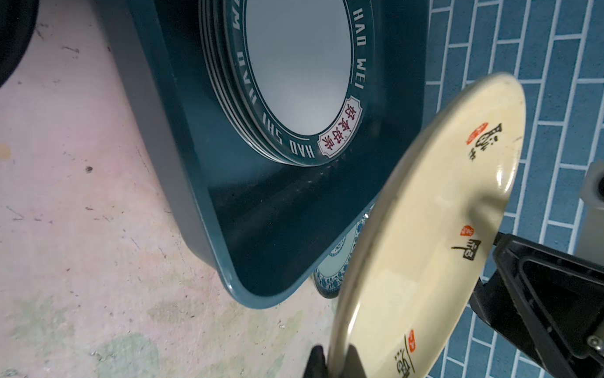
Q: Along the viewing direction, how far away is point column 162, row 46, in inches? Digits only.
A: 4.7
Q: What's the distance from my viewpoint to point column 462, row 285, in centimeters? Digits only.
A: 17.7
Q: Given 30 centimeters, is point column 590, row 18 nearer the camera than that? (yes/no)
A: no
